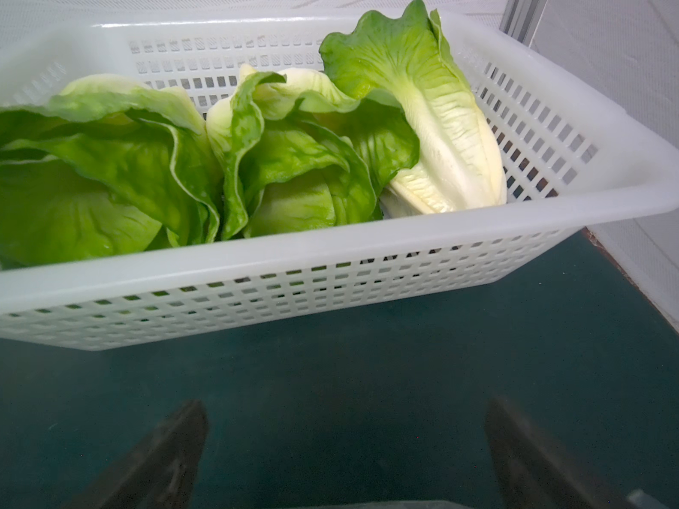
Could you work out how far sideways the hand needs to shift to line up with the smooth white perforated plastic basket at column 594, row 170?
right 0.155 meters

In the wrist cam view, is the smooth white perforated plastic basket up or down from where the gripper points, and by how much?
up 0.049 meters

